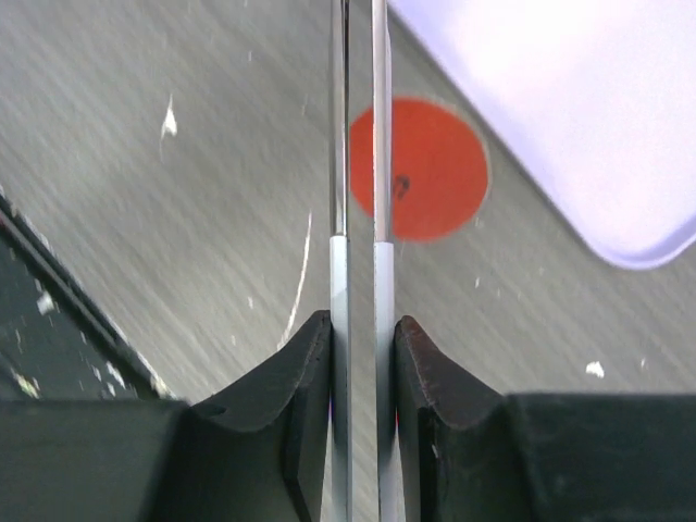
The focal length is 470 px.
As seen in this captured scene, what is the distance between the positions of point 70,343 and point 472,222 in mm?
238

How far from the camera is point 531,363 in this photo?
259mm

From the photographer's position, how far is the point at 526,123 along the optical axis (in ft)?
0.859

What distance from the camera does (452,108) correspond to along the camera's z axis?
0.872 feet

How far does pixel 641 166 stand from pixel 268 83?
0.713 feet

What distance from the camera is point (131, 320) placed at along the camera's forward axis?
27.1 cm

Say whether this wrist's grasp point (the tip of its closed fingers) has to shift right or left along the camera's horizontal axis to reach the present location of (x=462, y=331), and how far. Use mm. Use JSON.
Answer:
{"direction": "right", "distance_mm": 60}

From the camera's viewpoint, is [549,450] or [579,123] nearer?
[549,450]

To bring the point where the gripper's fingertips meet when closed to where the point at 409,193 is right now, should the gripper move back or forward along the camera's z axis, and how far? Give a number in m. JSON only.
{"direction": "forward", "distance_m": 0.116}

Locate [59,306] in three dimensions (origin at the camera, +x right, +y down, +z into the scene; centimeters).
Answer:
(-16.4, 2.6, 27.4)

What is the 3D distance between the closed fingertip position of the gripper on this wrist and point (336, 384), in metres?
0.026

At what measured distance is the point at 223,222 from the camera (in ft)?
0.888

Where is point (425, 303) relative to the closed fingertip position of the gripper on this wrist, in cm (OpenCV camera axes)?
(3.9, 0.4, 11.4)

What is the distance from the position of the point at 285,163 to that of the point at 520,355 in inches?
6.74

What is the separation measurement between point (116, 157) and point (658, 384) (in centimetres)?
33.4

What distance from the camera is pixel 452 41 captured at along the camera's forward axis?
0.266m

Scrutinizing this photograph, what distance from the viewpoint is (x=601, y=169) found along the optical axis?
0.848 ft

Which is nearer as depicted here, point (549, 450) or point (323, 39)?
point (549, 450)

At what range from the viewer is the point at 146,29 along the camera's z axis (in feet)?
0.909

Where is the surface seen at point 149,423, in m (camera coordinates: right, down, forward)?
(-0.015, 0.012, 0.036)

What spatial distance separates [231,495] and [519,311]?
9.27 inches

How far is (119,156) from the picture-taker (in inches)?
10.83

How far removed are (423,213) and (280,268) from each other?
0.087 meters

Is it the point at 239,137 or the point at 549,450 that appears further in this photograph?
the point at 239,137

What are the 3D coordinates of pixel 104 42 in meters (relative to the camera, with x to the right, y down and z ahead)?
(-0.140, -0.126, 0.278)
